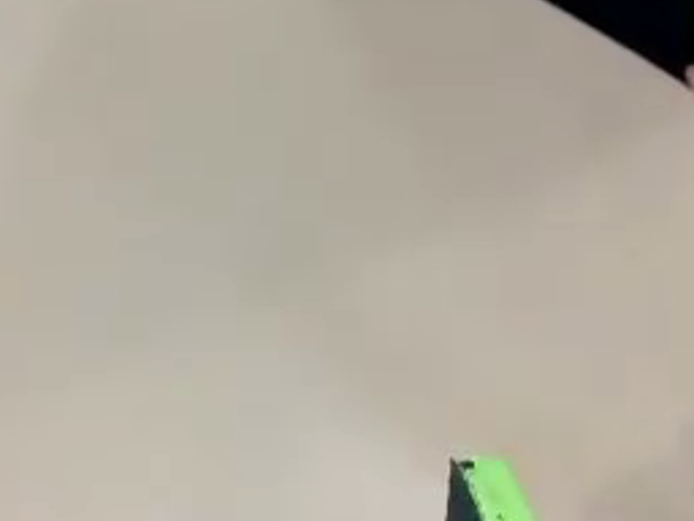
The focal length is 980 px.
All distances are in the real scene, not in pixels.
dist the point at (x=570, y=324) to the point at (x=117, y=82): 24.6 centimetres
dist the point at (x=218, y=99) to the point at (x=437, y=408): 18.9 centimetres
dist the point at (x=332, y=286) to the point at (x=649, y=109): 17.0 centimetres
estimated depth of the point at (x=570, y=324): 37.6 centimetres
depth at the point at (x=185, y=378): 37.3 centimetres
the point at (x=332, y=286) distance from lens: 39.3 centimetres
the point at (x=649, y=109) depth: 43.7 centimetres
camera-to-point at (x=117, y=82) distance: 47.0 centimetres
